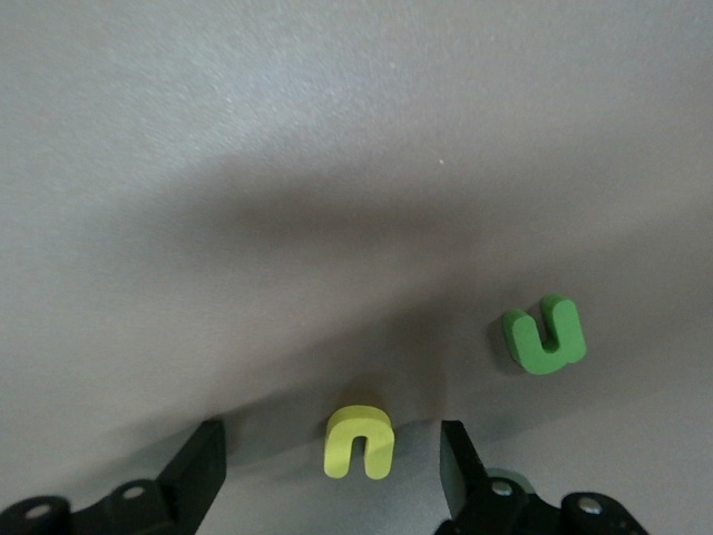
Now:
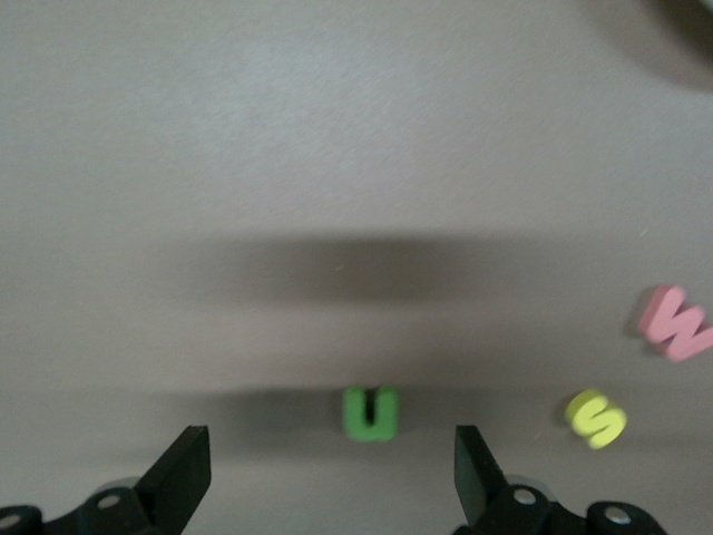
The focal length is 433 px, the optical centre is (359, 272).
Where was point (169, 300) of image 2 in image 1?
[237, 293]
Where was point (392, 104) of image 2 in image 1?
out of view
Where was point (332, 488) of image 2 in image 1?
[524, 444]
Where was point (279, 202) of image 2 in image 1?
[331, 98]
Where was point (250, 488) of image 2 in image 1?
[425, 485]
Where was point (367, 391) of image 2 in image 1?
[529, 309]
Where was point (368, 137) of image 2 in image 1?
out of view
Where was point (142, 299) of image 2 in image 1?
[201, 307]
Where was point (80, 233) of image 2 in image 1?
[83, 251]
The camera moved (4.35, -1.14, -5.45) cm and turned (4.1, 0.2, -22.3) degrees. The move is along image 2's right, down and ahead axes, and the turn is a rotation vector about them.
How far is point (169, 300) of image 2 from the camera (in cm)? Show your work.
Match in image 1: (237, 293)
Lens distortion: small
Corrected for the turn = (237, 293) rotated by (-4.1, -0.2, 22.3) degrees = (230, 275)
Shift in x = 230 - 169 = 61 px
Pixels from centre = 230 - 359 = -129 px
Depth = (focal length * move right - pixels from centre * move ahead) / shift = (433 * 4.35 - (-129) * (-5.45)) / 61 = (1883.55 - 703.05) / 61 = 1180.5 / 61 = 19.4 cm
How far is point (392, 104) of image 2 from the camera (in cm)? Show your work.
Match in image 1: out of view, so can't triangulate
Depth: about 17.6 cm
